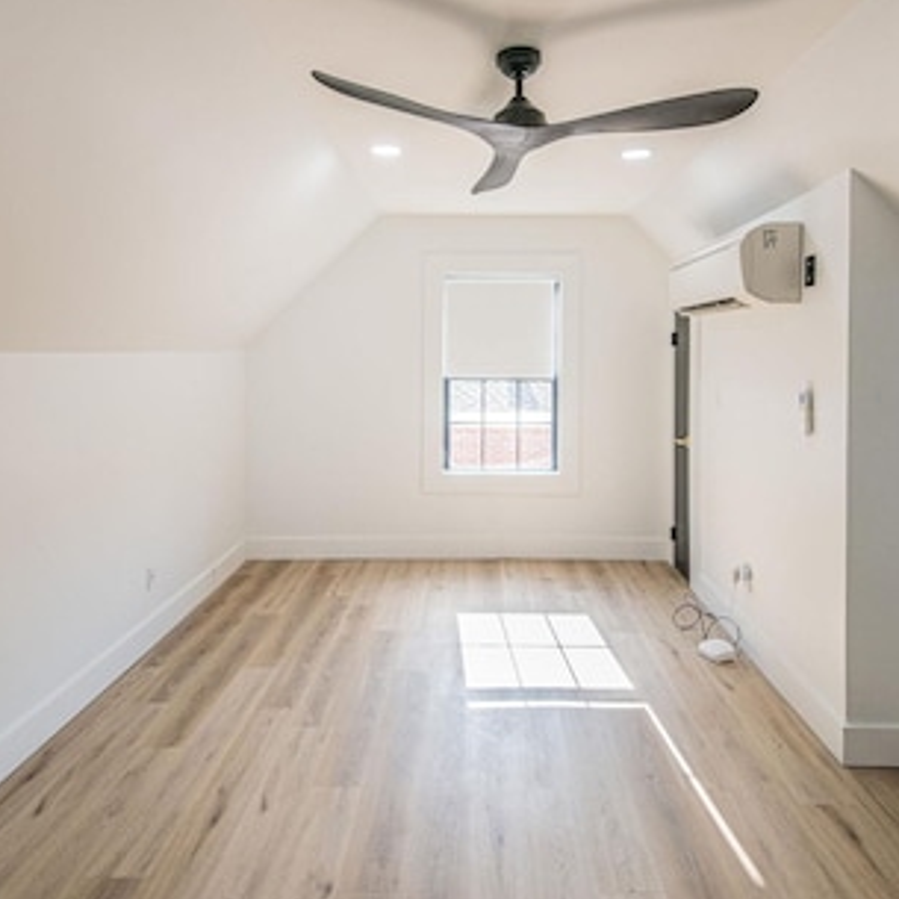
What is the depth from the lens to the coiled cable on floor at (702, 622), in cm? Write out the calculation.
Edge pixels: (674, 606), (740, 646)
Real size across the line of sight ≈ 42.3 cm
Apparent size = √((740 − 674)² + (646 − 606)²) = 77 px
Focal length ≈ 690 px
Distance from the camera = focal length × real size ÷ apparent size = 690 × 42.3 ÷ 77 = 379.1 cm
